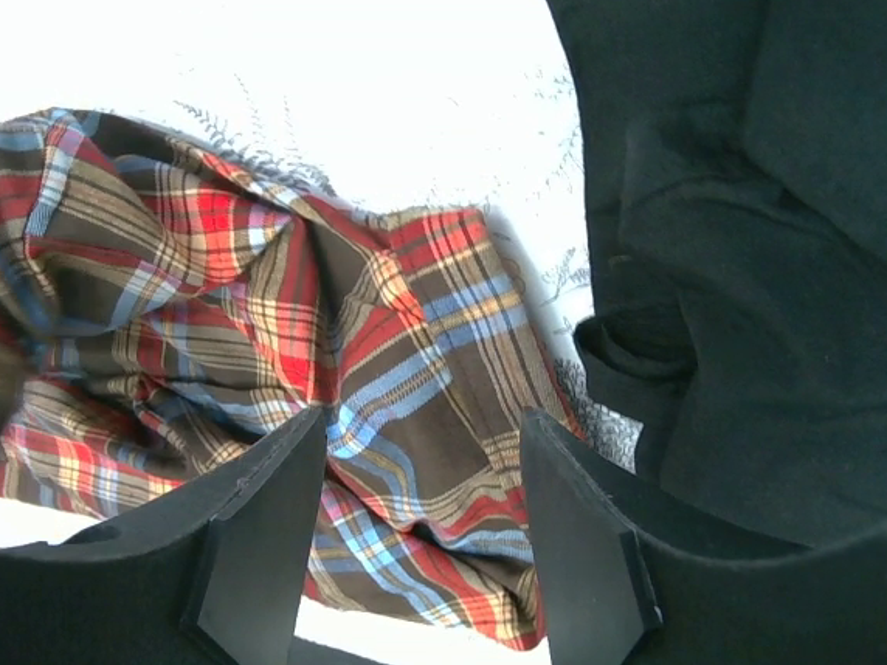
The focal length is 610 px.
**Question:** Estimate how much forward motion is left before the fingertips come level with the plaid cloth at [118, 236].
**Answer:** 0.130 m

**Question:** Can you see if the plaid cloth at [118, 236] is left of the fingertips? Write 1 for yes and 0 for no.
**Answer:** 1

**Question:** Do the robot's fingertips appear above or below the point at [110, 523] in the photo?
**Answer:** above

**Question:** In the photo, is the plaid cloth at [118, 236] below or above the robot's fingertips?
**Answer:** above

